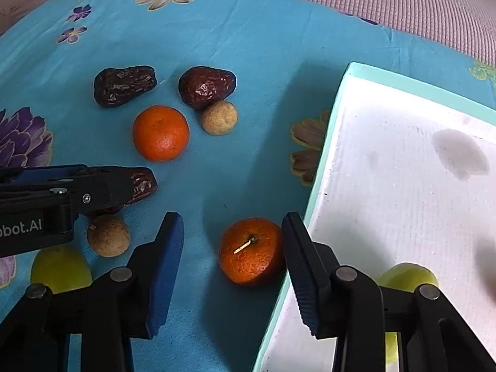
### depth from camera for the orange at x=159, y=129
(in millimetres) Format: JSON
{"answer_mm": 176}

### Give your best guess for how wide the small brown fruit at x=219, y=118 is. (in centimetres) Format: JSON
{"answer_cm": 2.6}

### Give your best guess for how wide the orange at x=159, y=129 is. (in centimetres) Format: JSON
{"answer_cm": 3.7}

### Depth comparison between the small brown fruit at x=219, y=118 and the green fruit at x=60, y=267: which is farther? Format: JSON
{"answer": "small brown fruit"}

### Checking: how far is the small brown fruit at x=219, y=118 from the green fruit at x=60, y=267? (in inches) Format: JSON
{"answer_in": 5.3}

